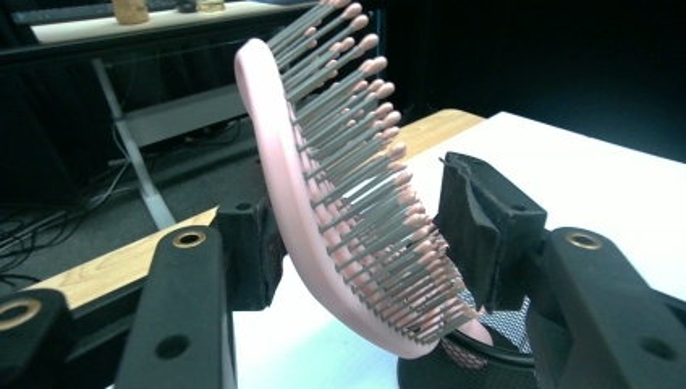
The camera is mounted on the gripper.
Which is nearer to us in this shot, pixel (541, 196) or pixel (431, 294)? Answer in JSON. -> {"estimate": "pixel (431, 294)"}
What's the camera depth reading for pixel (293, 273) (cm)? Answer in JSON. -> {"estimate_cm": 29.9}
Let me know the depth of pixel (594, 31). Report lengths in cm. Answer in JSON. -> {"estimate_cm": 86.7}
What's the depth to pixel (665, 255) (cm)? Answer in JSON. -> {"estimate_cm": 29.8}
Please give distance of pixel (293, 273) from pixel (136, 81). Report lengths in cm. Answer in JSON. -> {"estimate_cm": 147.7}
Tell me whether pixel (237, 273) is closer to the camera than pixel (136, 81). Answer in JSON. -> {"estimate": true}
